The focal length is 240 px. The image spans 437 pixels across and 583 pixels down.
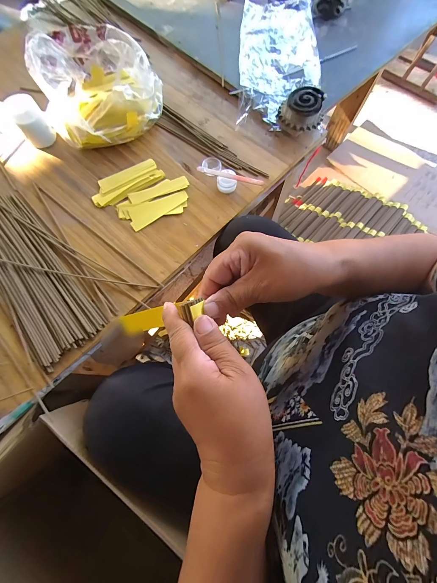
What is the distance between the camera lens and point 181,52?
55.5cm

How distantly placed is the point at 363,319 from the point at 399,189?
3.443 ft

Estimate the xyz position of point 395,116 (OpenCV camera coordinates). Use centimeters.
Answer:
(82.2, -81.3, 111.2)

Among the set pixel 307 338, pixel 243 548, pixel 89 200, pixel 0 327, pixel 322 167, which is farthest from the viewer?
pixel 322 167

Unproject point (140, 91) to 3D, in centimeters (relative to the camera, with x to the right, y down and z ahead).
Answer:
(-14.0, -35.9, 43.0)

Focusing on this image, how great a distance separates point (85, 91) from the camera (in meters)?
0.51

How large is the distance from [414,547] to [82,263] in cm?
46.1

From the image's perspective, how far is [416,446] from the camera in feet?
0.41

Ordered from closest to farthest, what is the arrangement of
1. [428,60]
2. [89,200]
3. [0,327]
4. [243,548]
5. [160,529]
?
[243,548]
[160,529]
[0,327]
[89,200]
[428,60]

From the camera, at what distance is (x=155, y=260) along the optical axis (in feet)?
1.35

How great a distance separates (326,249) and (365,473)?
15.1 cm

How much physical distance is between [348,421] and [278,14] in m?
0.81

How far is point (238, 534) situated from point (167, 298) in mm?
724

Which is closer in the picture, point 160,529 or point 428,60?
point 160,529

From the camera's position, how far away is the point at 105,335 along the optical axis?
0.37 meters

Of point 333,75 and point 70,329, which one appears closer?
point 70,329

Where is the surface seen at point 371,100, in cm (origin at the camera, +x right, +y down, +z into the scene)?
(70.6, -88.4, 110.8)

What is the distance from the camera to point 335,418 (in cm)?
16.3

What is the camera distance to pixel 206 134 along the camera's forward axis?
49.2cm

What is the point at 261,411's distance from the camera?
0.535ft

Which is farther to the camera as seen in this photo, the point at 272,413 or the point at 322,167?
the point at 322,167

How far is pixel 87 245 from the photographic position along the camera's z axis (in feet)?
1.37

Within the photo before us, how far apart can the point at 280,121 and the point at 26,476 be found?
87.2cm
